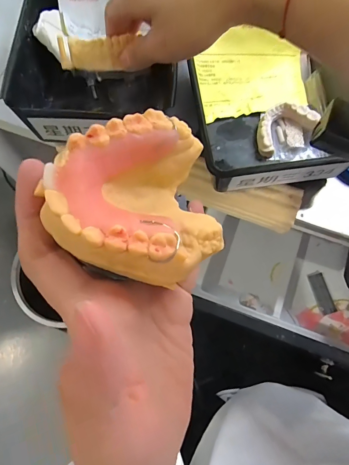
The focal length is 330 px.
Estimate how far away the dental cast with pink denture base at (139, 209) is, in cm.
13.8
